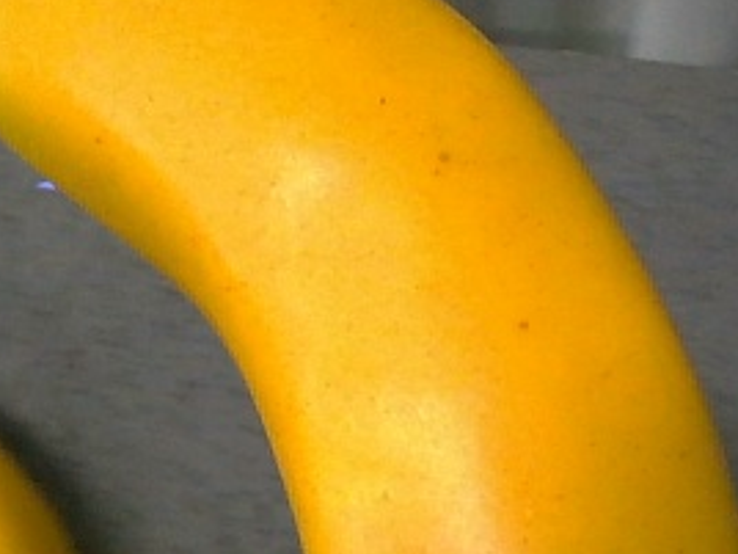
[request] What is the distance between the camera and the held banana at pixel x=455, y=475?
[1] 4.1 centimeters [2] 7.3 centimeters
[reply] 2
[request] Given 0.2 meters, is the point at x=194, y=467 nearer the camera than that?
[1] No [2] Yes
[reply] 1
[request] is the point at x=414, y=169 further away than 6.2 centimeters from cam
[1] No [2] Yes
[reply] 2
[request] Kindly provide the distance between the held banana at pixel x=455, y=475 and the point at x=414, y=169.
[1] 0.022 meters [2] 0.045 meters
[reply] 1
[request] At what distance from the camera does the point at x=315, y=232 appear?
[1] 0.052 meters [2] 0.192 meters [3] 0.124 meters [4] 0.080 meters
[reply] 4
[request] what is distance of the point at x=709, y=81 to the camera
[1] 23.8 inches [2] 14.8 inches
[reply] 2
